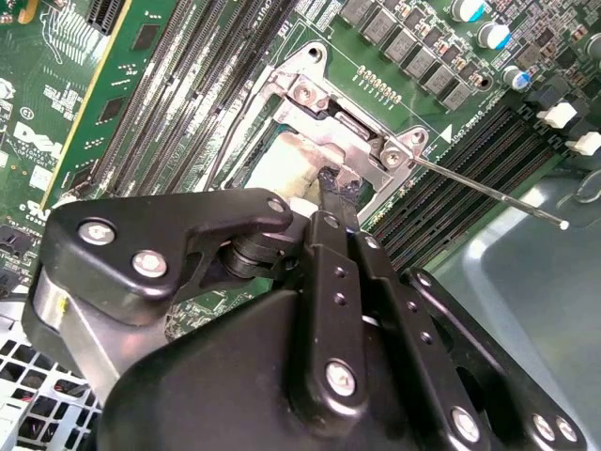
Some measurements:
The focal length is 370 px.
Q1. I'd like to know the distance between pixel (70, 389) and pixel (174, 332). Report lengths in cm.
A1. 8.4

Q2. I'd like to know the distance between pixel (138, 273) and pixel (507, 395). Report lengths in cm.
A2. 8.5

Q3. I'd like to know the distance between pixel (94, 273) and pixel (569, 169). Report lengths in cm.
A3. 19.0

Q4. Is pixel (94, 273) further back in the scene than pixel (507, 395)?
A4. nope

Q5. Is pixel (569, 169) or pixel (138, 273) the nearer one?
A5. pixel (138, 273)

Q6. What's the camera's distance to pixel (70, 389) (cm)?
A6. 24.0

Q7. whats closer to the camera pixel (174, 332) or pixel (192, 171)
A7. pixel (192, 171)

